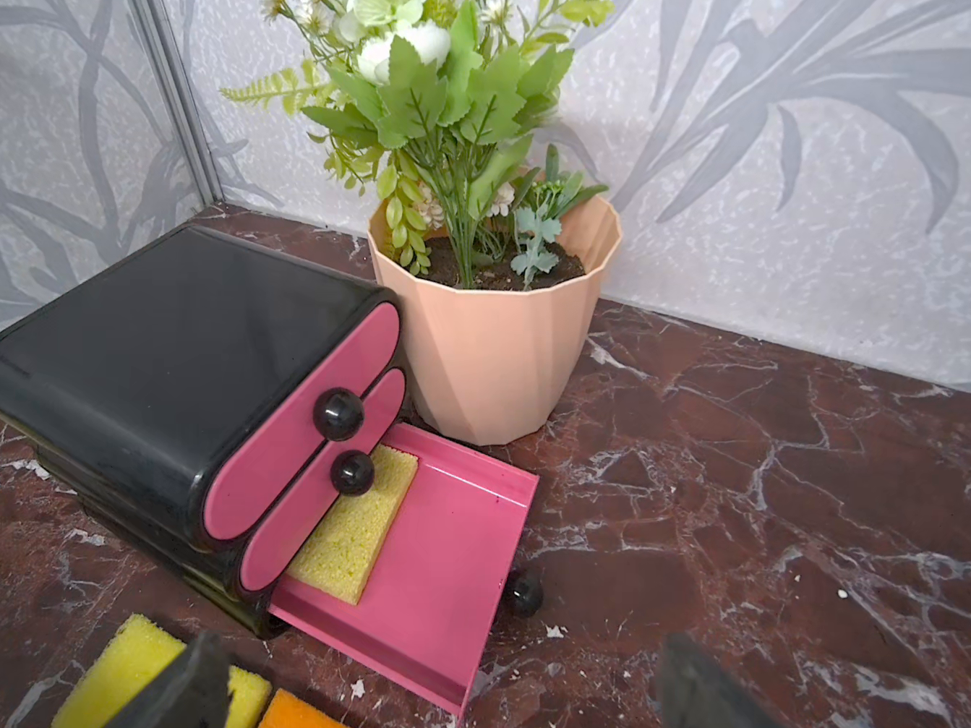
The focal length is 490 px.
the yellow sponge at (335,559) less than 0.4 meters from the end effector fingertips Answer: yes
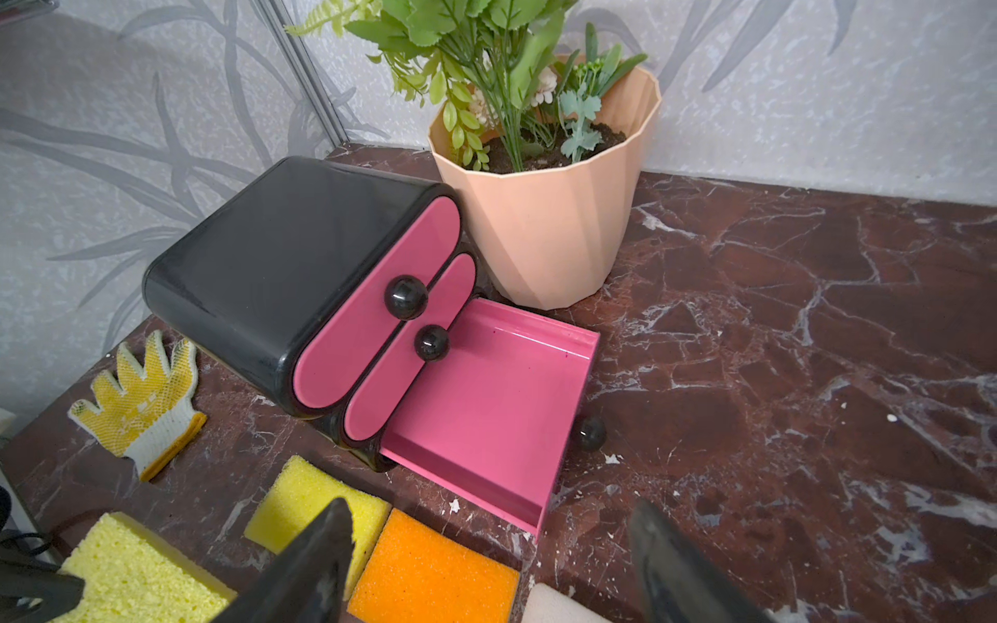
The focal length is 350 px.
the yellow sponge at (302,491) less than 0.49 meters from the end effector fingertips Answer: yes
